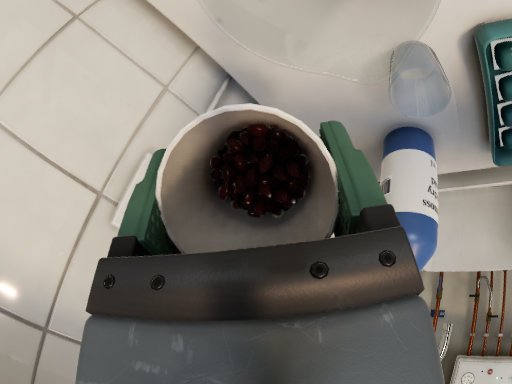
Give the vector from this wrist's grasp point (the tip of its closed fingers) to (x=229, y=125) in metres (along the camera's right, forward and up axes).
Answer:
(-0.011, 0.004, 0.020)

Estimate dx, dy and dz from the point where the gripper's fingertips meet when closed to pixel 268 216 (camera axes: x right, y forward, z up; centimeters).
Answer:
(1.1, 4.1, -3.0)

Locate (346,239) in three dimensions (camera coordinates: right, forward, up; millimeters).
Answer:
(24, 65, -12)

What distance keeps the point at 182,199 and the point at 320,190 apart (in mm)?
65

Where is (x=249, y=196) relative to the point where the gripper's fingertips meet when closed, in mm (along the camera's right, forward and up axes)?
(-1, 26, -17)

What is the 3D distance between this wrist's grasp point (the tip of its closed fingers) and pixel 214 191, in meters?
0.04

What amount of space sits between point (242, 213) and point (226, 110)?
94 mm

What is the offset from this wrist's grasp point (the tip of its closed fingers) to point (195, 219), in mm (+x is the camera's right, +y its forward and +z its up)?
(-27, -3, -28)

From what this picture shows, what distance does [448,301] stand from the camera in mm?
1033

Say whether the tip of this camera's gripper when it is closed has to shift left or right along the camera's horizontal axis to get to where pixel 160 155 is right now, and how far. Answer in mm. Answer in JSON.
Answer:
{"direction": "left", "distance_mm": 42}

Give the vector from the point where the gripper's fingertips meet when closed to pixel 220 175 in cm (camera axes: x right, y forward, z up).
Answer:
(-1.9, 2.6, -0.4)

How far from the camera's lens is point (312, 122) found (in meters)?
0.38

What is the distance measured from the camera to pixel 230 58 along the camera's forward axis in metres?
0.31

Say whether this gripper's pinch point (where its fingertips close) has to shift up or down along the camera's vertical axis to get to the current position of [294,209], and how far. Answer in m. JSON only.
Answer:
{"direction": "down", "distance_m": 0.025}

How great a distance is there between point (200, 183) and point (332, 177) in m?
0.08

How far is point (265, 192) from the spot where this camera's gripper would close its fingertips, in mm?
24

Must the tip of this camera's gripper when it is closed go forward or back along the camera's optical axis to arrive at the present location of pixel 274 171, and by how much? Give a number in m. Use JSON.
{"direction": "forward", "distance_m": 0.020}

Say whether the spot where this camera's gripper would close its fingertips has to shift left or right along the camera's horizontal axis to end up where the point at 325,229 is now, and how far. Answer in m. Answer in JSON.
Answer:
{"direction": "right", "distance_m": 0.030}

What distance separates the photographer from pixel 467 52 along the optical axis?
18.5 centimetres

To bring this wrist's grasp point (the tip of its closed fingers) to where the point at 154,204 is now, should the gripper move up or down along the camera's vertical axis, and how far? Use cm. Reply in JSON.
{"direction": "down", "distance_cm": 1.9}
